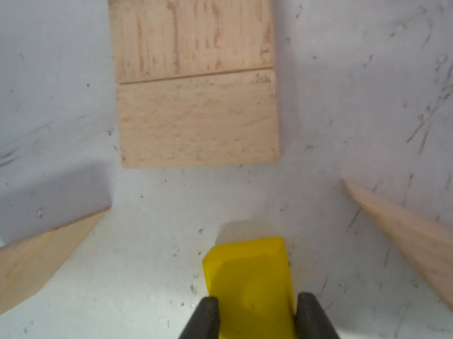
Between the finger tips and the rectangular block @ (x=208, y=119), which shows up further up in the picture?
the rectangular block @ (x=208, y=119)
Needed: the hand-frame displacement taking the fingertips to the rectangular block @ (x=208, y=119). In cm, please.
1.8 cm to the left, 5.7 cm up, 2.8 cm forward
